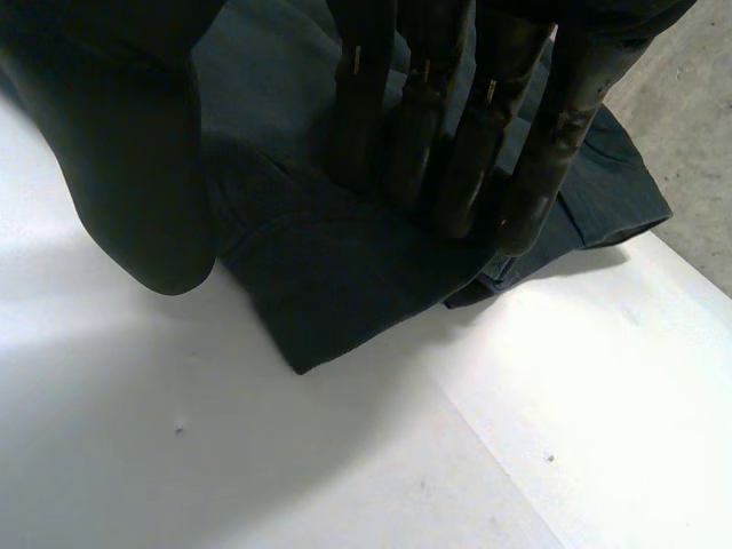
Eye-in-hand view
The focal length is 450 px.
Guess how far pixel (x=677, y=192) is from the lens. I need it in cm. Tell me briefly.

53.6 cm or so.

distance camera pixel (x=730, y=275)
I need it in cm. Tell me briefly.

About 51.2 cm from the camera.

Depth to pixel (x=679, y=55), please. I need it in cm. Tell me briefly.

That's 51.8 cm.

